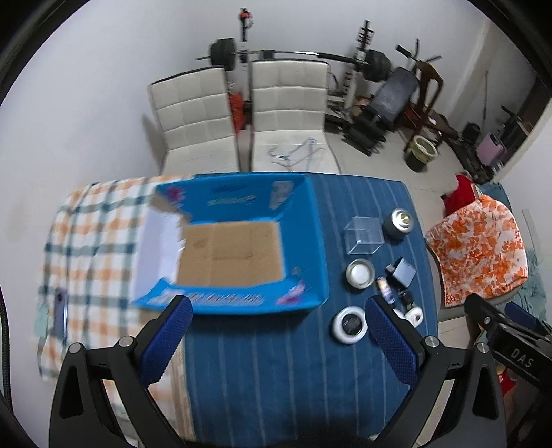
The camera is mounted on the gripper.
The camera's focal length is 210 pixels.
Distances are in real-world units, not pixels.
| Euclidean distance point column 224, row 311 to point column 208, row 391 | 21.3 centimetres |
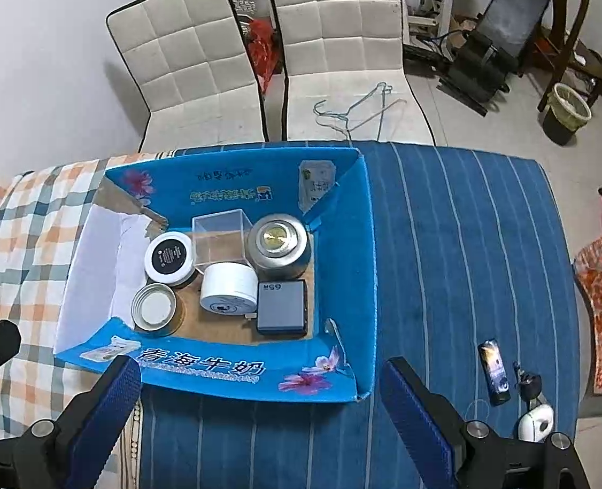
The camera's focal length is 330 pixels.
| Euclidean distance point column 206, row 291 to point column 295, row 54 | 90.2 centimetres |
